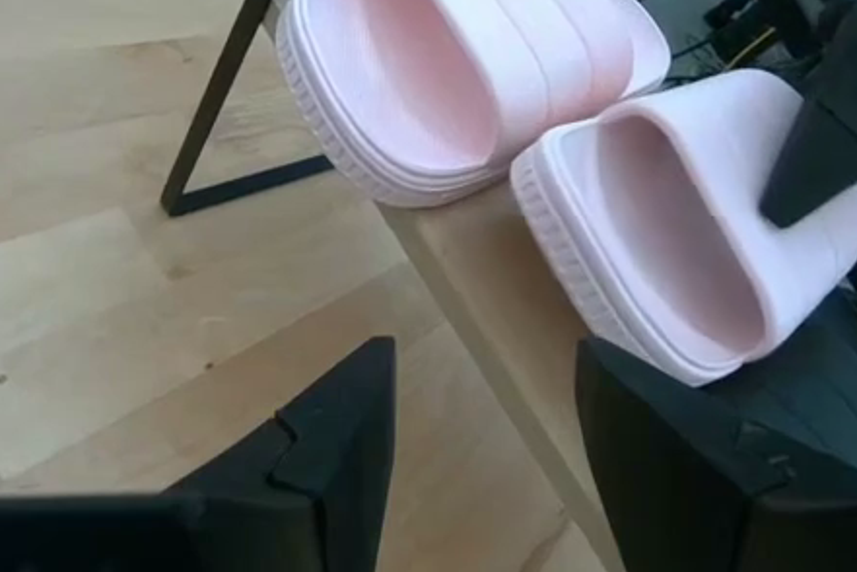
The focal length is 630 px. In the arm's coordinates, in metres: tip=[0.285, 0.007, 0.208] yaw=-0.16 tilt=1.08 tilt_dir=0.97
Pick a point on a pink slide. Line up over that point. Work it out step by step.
Pink slide: at (459, 43)
Going straight down, the gripper lands at: (137, 539)
Gap right in the image ≈ 0.022 m
Gap up in the image ≈ 0.137 m
Image right, in the arm's axes = (cos(yaw), sin(yaw)) = (cos(-0.16), sin(-0.16)) = (0.987, -0.159)
Image up, in the arm's axes = (-sin(yaw), cos(yaw)) = (0.159, 0.987)
Move = gap right * image right + gap up * image up = 0.022 * (0.987, -0.159) + 0.137 * (0.159, 0.987) = (0.043, 0.132) m
Target = tip + move = (0.285, 0.007) + (0.043, 0.132) = (0.328, 0.139) m
Length of the move = sqrt(0.043^2 + 0.132^2) = 0.139 m
Lined up to begin with (within 0.02 m)? 0.139 >= 0.02, so no
